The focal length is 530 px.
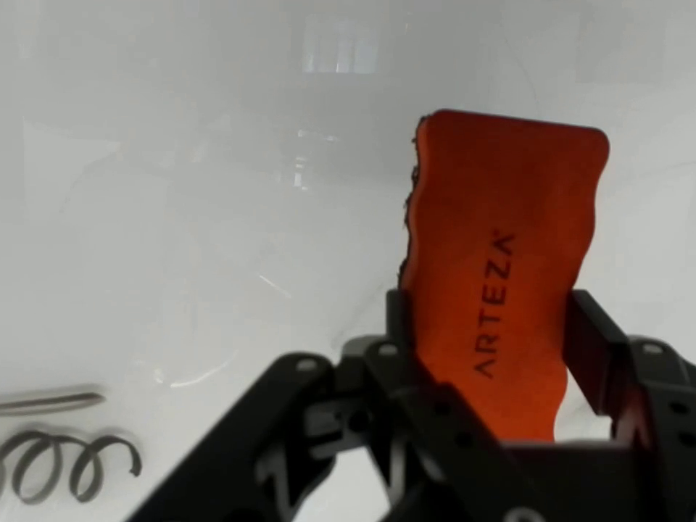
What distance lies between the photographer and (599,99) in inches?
10.25

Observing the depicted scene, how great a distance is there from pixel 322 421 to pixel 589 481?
0.054 m

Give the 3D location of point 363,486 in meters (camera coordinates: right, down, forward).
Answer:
(0.009, 0.130, 0.307)

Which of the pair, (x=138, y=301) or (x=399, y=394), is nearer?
(x=399, y=394)

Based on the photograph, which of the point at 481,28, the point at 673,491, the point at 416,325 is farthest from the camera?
the point at 481,28

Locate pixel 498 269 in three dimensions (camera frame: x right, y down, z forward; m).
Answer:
(0.045, 0.002, 0.156)

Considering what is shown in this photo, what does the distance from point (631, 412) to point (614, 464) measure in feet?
0.065

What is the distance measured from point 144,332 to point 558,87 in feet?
0.798

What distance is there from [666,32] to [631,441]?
239 mm

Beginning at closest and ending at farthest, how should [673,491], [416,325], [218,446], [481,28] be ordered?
1. [673,491]
2. [218,446]
3. [416,325]
4. [481,28]

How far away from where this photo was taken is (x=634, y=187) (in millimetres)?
271

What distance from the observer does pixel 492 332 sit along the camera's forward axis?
15.9cm

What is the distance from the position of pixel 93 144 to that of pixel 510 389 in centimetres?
21.9

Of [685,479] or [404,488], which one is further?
[404,488]

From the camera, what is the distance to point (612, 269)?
0.917 ft

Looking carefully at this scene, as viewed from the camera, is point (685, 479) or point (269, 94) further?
point (269, 94)

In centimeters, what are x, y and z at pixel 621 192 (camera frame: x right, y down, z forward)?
(14.4, -3.6, 27.1)

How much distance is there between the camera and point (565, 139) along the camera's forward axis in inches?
5.88

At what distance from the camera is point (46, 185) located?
0.262 m

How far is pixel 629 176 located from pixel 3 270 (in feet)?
1.032

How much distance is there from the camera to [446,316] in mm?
158

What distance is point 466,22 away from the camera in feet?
0.824

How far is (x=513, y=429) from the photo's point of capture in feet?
0.535
